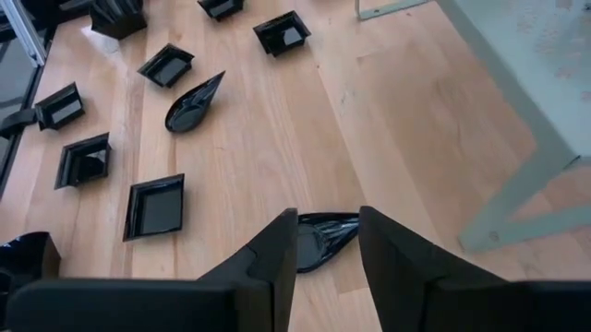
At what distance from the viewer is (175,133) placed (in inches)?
14.05

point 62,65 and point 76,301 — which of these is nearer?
point 76,301

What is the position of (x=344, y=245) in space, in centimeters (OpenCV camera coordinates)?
(4.1, 6.6, 25.0)

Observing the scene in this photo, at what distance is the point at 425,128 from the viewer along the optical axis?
11.69 inches

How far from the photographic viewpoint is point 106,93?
16.47 inches

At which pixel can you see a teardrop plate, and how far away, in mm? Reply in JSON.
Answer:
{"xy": [322, 240], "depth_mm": 252}

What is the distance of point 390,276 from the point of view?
7.7cm

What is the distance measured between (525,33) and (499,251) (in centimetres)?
16.7

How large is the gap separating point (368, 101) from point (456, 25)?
0.161 meters

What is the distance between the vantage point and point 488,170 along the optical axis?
265 mm

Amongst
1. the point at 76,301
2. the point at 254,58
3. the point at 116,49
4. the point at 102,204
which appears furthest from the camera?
the point at 116,49

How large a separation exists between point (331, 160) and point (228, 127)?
13.0 cm

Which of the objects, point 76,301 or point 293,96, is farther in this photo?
point 293,96

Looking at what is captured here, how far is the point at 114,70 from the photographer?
44.0 centimetres

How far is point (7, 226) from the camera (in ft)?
1.105

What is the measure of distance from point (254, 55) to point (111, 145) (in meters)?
0.214

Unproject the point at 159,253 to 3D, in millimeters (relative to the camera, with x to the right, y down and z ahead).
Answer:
(-133, 83, 287)

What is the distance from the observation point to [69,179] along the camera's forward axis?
1.115 feet
